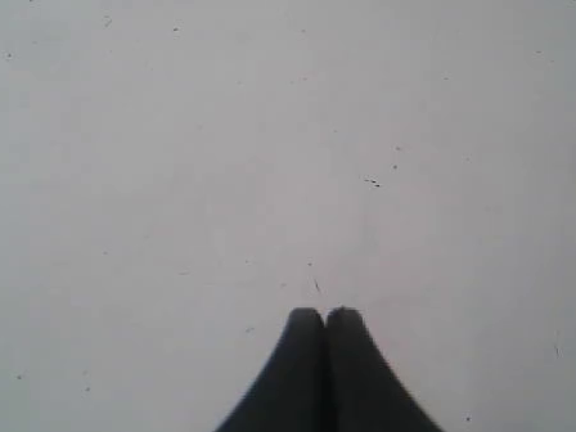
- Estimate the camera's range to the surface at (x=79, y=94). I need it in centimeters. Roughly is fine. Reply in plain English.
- It's about 40cm away.
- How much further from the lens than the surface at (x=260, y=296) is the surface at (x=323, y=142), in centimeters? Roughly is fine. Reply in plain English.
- My estimate is 6cm.
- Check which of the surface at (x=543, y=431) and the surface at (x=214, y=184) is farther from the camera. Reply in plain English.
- That's the surface at (x=214, y=184).
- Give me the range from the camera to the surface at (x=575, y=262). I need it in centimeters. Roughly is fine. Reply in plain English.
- It's about 27cm away.
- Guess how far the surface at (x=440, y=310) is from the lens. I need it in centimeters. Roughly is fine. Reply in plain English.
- About 26cm from the camera.
